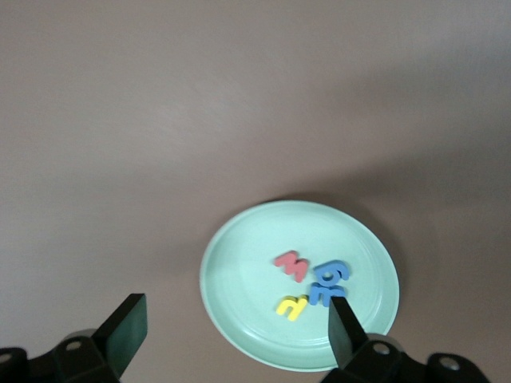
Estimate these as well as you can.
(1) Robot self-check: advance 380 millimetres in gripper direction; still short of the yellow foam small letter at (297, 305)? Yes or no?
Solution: No.
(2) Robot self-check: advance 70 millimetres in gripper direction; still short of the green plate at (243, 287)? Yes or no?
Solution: Yes.
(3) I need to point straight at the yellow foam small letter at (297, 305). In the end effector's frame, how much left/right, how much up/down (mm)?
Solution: The sideways and vertical offset from the gripper's axis to the yellow foam small letter at (297, 305) is 53 millimetres right and 73 millimetres down.
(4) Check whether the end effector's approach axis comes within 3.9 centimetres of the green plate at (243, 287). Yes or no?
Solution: No.
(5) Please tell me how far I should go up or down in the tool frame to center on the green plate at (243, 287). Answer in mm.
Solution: The up/down move of the end effector in its own frame that lines it up with the green plate at (243, 287) is 58 millimetres down.
